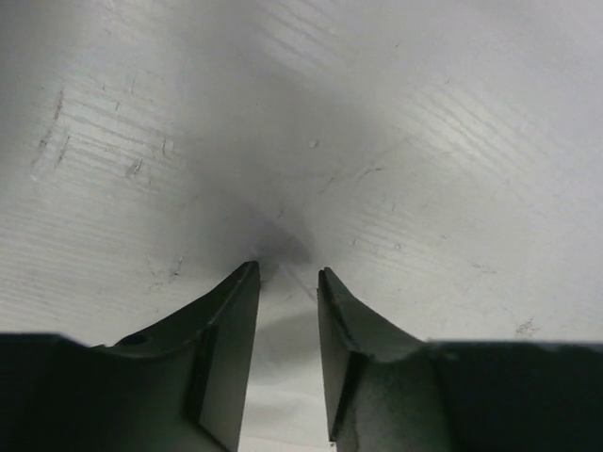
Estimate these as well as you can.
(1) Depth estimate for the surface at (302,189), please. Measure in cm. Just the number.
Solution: 13.8
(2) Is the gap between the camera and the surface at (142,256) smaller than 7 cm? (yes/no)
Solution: No
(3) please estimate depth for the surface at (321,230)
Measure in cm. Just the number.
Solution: 14.8
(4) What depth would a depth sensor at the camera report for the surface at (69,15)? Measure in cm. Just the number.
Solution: 9.8
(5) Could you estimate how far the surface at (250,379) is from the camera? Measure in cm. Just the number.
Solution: 18.9
